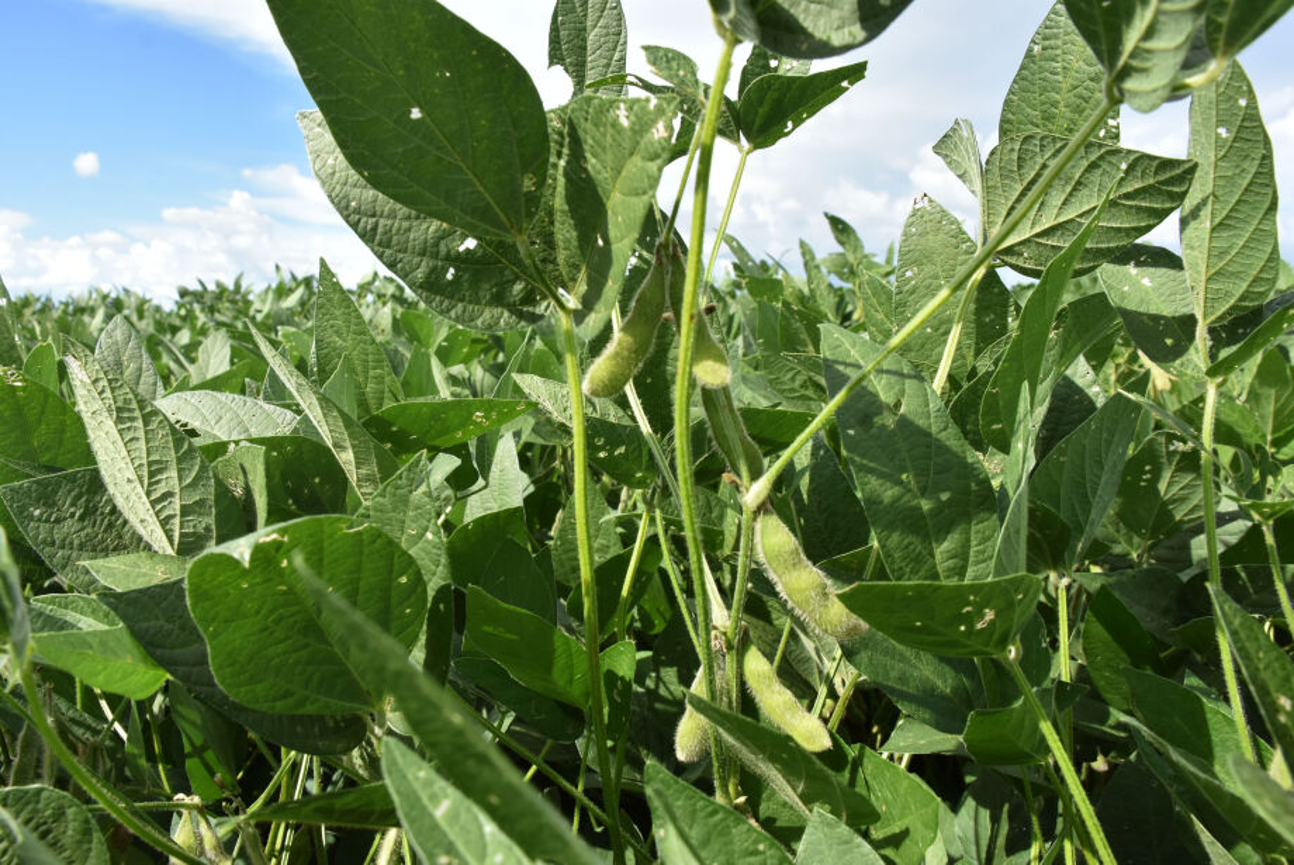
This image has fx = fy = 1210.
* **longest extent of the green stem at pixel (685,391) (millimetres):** 211
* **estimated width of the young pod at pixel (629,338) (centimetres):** 1.2
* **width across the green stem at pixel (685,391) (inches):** 0.2
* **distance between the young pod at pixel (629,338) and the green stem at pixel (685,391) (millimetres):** 42
